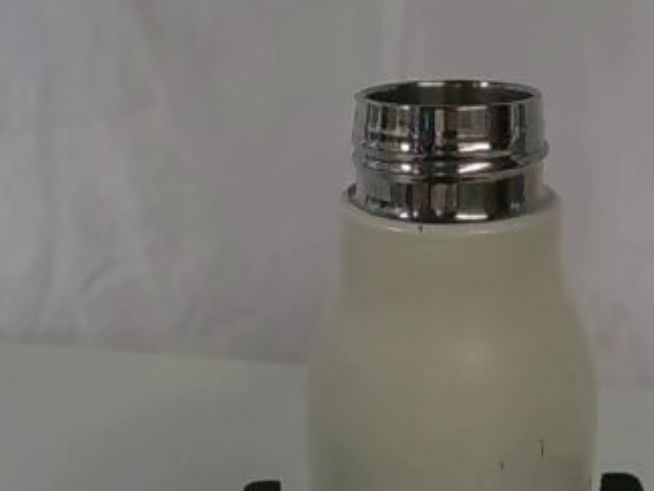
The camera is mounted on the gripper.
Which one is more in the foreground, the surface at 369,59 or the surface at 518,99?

I'd say the surface at 518,99.

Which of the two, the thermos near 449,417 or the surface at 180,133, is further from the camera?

Farther: the surface at 180,133

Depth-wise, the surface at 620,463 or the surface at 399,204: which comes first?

The surface at 399,204 is closer.

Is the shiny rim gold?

No, it's silver.

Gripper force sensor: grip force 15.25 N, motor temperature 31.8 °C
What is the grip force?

The grip force is 15.25 N.

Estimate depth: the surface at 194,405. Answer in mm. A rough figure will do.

Close to 498mm.

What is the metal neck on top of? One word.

Bottle

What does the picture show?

An open cream-coloured bottle with a shiny silver neck stands in front of a pale cloth backdrop, with two dark tips at the bottom edge.

